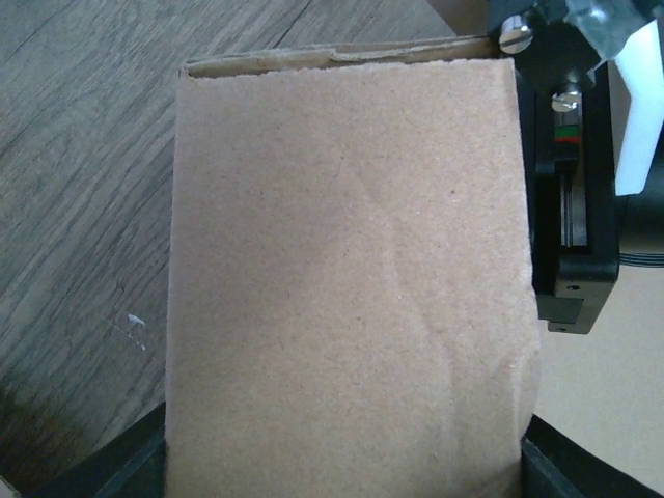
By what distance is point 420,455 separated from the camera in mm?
62

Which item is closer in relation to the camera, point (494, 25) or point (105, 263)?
point (494, 25)

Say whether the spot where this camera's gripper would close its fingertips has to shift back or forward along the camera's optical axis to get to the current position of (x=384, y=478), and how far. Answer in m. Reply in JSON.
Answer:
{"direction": "back", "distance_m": 0.033}

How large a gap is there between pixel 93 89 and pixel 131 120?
35 millimetres

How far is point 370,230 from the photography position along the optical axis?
66 mm

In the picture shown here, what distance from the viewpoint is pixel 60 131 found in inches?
10.39

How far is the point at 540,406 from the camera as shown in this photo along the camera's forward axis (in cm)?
23.7

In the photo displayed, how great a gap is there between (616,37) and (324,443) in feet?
0.278

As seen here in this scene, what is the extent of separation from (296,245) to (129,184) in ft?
0.765

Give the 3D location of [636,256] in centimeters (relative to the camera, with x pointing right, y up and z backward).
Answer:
(9.3, -0.1, -12.5)

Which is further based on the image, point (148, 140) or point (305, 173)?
point (148, 140)

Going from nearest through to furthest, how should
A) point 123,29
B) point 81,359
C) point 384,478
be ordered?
point 384,478
point 81,359
point 123,29

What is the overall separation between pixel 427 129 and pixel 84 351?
0.257 meters

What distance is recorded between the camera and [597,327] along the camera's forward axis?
242mm

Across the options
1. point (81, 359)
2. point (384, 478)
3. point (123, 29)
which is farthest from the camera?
point (123, 29)

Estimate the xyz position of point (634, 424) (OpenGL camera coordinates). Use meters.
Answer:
(0.174, -0.101, -0.235)

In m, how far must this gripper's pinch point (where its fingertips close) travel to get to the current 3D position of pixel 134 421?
0.198

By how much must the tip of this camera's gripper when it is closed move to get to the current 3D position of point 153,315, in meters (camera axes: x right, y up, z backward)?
(-0.112, -0.004, -0.152)

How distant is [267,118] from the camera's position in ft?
0.229

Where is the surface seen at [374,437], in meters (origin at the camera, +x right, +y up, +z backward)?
(0.006, -0.029, -0.063)

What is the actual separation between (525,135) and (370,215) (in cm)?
7.5

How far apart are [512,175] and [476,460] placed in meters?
0.045

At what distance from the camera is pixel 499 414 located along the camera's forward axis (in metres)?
0.062

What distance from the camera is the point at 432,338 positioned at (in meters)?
0.063

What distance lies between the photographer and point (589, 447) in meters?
0.234

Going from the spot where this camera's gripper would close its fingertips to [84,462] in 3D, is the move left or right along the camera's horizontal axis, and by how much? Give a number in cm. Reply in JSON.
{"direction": "left", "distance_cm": 3.7}

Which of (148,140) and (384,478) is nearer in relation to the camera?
(384,478)
